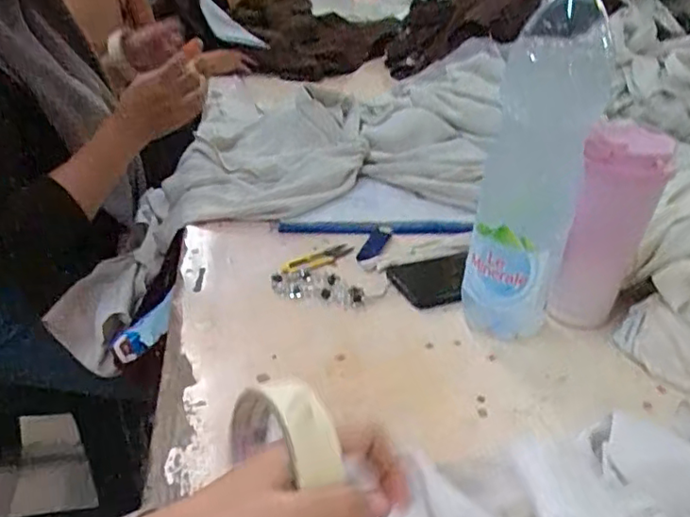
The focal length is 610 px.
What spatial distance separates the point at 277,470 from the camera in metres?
0.289

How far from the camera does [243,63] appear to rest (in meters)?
1.291

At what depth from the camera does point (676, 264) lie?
23.96 inches

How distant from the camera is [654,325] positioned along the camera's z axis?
0.581 meters

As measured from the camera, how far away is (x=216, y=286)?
2.155 feet

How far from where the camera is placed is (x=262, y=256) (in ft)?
2.307

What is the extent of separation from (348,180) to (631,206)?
38.8cm

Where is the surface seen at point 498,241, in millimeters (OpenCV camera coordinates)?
(136, -15, 542)

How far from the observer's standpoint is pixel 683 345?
1.832ft

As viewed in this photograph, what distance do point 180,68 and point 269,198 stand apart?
195mm

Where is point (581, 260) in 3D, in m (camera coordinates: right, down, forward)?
(0.213, 0.002, 0.557)

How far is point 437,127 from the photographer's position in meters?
0.900

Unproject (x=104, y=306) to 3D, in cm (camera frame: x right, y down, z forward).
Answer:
(-32.5, 6.4, 80.6)

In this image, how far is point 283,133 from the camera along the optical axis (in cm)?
90.2

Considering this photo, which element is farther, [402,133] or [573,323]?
[402,133]

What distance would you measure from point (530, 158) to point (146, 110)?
444mm

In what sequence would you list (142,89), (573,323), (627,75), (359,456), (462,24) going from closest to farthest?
1. (359,456)
2. (573,323)
3. (142,89)
4. (627,75)
5. (462,24)

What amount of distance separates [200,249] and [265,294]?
120 millimetres

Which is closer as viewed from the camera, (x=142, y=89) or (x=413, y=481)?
(x=413, y=481)

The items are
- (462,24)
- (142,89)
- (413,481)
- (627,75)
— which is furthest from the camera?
(462,24)

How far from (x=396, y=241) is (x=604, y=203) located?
0.859 ft

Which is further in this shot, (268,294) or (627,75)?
(627,75)

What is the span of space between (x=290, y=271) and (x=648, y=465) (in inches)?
15.23
